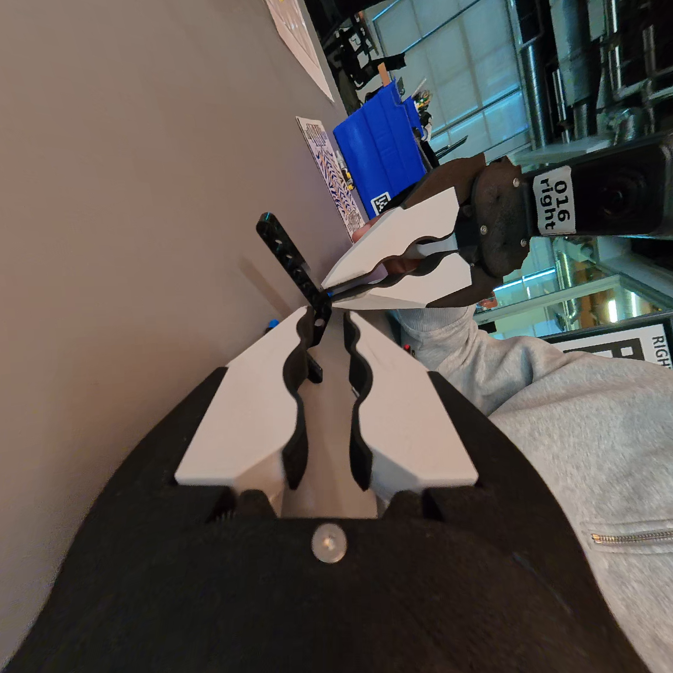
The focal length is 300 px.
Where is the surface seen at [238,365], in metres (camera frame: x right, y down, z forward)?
(-0.032, 0.009, 0.096)

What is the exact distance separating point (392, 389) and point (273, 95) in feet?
1.03

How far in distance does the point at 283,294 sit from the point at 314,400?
0.234 feet

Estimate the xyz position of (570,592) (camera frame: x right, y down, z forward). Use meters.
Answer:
(0.038, 0.041, 0.048)

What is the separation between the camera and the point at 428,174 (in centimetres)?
17.7

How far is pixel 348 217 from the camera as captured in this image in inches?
14.99

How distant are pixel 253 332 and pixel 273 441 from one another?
92 mm

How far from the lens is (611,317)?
381.5 centimetres

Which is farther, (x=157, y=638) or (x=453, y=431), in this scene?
(x=453, y=431)

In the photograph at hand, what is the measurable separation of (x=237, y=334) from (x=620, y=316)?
16.241ft

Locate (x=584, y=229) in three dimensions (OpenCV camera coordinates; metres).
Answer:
(0.146, -0.063, 0.178)

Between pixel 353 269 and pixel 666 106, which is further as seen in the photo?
pixel 666 106

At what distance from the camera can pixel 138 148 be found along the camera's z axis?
12.4cm

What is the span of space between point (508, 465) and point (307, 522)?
0.153 feet

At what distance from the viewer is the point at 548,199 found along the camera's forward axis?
194mm

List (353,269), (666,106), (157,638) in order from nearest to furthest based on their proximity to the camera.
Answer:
(157,638) < (353,269) < (666,106)

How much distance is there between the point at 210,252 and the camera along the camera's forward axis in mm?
144

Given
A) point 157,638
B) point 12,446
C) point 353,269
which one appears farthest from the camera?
point 353,269

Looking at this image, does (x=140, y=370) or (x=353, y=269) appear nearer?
(x=140, y=370)

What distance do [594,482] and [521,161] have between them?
633.1 centimetres

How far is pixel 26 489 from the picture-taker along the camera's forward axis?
0.07m

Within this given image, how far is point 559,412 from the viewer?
31.8 cm

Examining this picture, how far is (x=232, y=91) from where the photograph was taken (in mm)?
210
